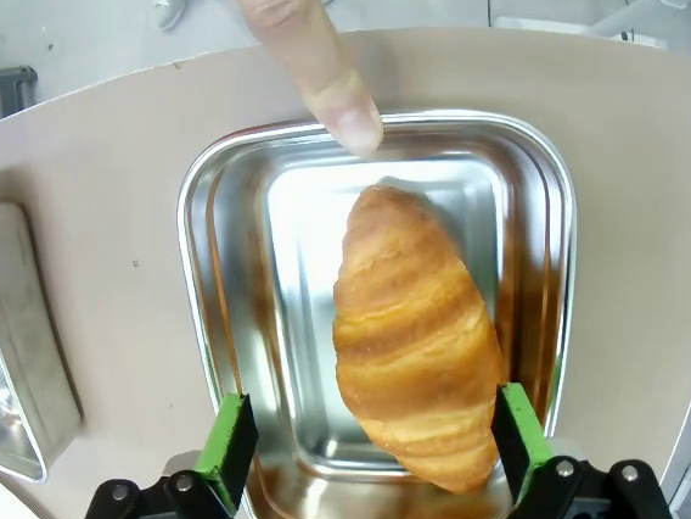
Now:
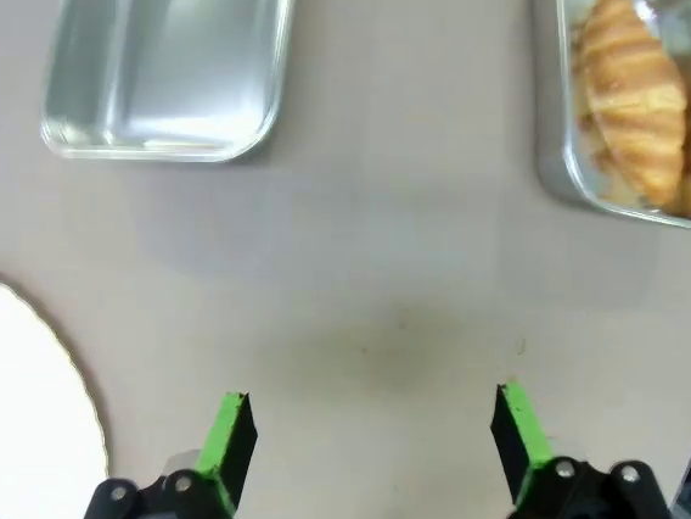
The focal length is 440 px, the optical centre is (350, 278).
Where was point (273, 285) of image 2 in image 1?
hidden
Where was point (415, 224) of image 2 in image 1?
hidden
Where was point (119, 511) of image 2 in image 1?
on the gripper
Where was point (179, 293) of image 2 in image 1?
[83, 500]
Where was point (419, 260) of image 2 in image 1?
hidden
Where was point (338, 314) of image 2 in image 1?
out of view
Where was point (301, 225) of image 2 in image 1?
[127, 479]
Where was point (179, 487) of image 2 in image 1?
on the gripper
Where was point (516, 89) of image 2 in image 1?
hidden
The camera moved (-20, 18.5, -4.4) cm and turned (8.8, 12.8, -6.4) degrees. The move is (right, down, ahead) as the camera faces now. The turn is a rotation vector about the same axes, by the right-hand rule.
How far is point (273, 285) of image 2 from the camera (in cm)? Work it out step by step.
In image 1: hidden, so can't triangulate
Estimated depth ~ 24.4 cm
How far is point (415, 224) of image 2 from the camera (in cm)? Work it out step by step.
In image 1: hidden, so can't triangulate
Estimated depth ~ 24.2 cm
